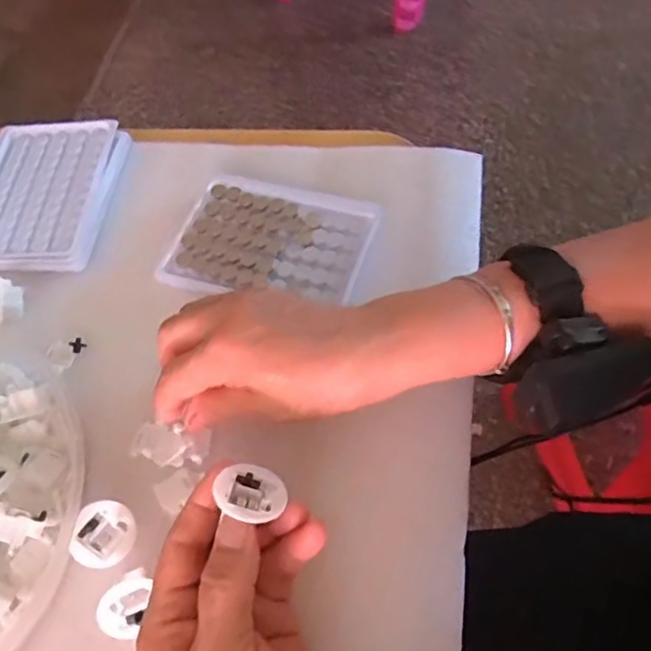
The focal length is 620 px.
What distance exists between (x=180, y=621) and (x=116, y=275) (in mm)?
240

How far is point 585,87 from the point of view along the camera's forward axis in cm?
153.8

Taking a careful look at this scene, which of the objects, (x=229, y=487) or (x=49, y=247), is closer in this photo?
(x=229, y=487)

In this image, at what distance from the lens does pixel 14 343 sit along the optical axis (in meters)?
0.402

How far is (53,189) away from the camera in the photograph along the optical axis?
45.2 cm

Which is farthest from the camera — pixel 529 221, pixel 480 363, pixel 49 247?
pixel 529 221

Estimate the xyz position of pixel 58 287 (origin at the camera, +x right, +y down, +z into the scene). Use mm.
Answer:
(-181, -26, 423)

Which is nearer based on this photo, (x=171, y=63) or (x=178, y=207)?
(x=178, y=207)

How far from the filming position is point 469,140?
1500 millimetres

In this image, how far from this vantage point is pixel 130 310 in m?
0.404

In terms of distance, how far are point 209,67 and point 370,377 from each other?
1.559 m

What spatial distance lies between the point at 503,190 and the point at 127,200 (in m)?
1.086

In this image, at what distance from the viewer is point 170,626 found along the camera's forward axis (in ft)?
0.836

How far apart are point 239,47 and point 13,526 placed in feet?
5.264

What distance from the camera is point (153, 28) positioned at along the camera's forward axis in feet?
5.802

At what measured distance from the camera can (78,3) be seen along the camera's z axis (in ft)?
5.936

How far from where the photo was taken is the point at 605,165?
138.8 cm

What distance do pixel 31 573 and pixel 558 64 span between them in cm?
168.9

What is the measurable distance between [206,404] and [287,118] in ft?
4.347

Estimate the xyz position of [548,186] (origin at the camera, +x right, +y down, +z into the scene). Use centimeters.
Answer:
(49.2, -30.6, 137.5)

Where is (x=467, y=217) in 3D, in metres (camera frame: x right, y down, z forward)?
(0.099, -0.075, 0.434)

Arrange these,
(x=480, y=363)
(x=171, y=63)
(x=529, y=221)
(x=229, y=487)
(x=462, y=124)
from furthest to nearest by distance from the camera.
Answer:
(x=171, y=63) > (x=462, y=124) > (x=529, y=221) > (x=480, y=363) > (x=229, y=487)

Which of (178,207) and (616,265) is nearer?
(616,265)
